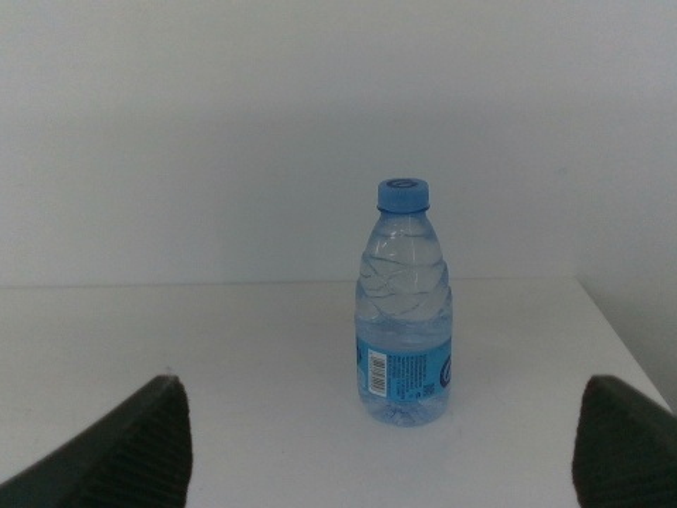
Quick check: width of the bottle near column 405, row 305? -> 6.1 cm
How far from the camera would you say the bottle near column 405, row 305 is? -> 39.5 cm
